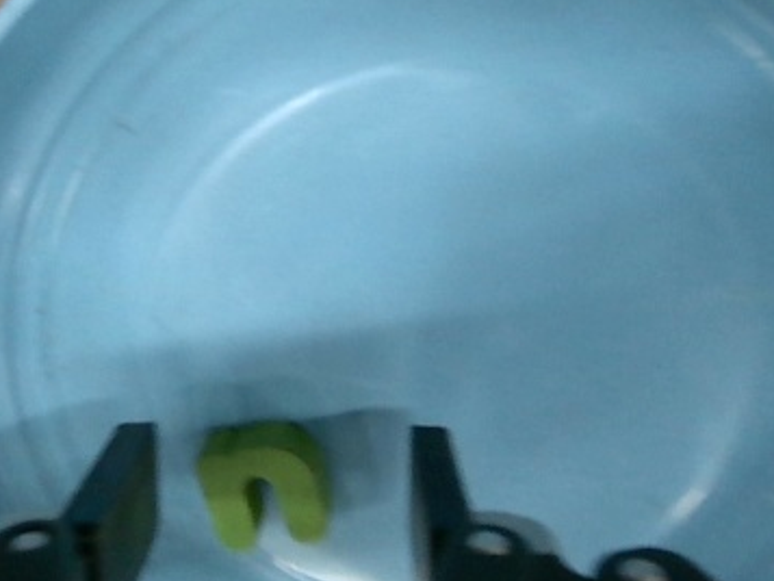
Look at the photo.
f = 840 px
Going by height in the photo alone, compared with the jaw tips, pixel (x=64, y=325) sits higher.
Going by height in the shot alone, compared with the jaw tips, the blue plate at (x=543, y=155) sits higher.
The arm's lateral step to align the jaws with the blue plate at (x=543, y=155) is 4.8 cm right.
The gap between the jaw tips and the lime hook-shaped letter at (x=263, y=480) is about 0.6 cm.
